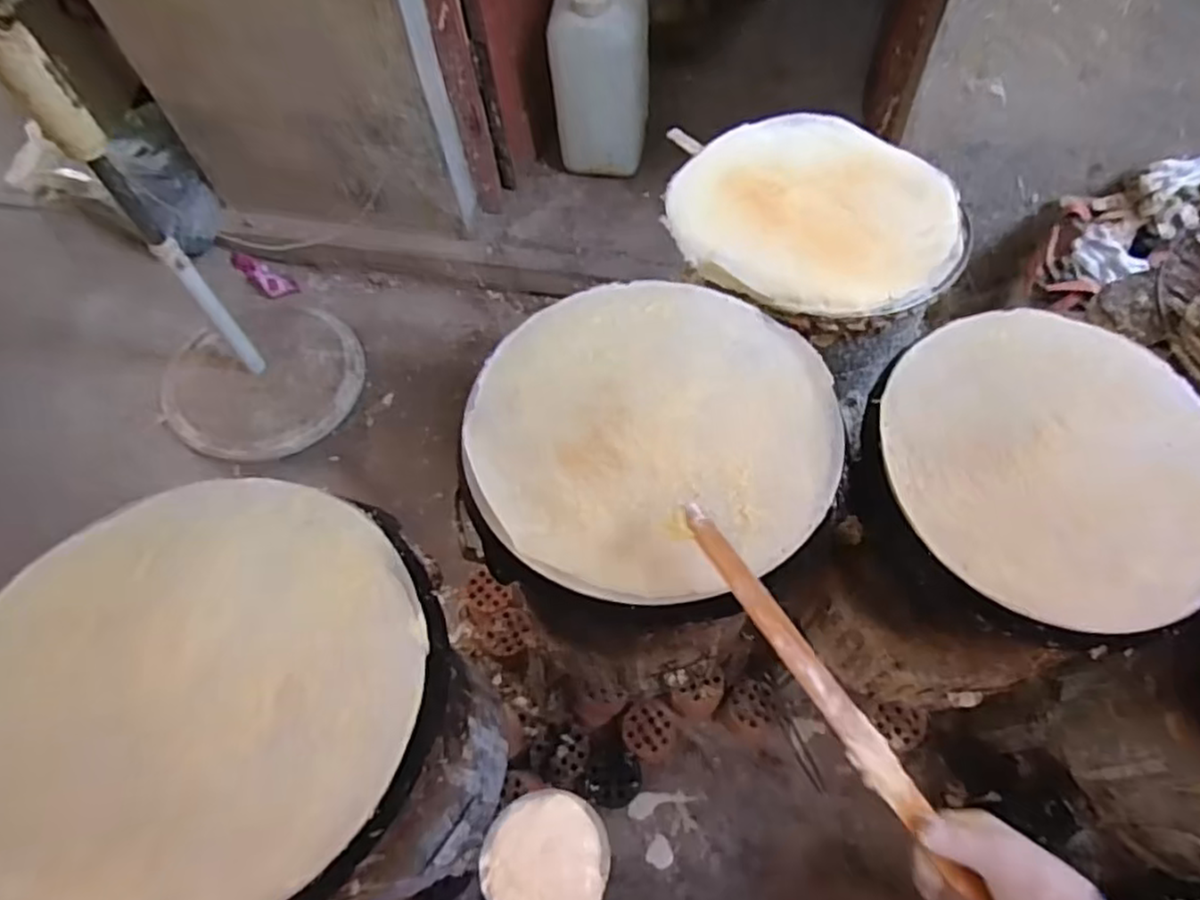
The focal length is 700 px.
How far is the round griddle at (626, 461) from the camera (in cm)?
73.7
